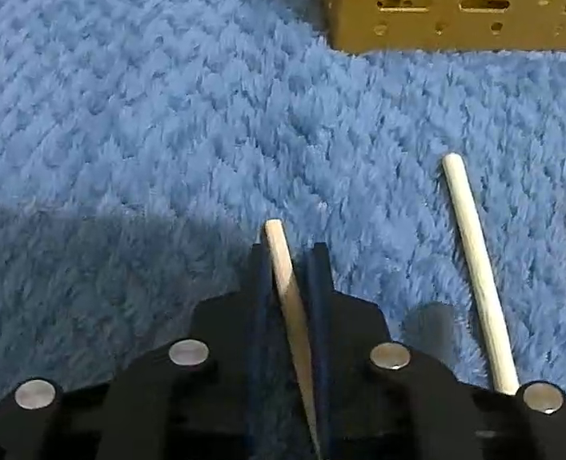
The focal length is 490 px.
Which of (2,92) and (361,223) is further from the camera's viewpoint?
(2,92)

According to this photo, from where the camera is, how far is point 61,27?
17.7 centimetres

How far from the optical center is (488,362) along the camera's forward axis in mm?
117

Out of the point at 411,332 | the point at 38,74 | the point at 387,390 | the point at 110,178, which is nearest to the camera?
the point at 387,390

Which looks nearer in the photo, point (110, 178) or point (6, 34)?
point (110, 178)

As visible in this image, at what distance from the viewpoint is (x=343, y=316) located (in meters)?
0.098

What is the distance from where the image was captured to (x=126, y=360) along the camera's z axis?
0.119 metres

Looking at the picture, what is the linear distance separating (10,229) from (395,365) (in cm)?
11.8

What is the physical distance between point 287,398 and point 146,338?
38 mm

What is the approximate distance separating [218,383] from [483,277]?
0.254ft

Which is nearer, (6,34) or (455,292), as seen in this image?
(455,292)

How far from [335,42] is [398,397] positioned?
12.7 cm

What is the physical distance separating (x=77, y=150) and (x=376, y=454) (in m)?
0.126

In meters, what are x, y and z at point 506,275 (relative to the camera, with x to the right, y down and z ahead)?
(0.061, 0.015, 0.127)

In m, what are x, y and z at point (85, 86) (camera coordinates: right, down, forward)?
(-0.071, -0.049, 0.161)

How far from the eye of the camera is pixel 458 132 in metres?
0.149

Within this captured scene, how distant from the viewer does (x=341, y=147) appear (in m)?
0.147

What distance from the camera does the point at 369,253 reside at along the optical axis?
132mm

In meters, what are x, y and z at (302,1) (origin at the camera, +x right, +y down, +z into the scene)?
(0.008, -0.089, 0.179)

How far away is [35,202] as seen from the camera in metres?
0.140

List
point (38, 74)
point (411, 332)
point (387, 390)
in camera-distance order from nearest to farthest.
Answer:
point (387, 390)
point (411, 332)
point (38, 74)

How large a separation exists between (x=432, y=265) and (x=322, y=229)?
0.104 feet

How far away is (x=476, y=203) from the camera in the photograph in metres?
0.137
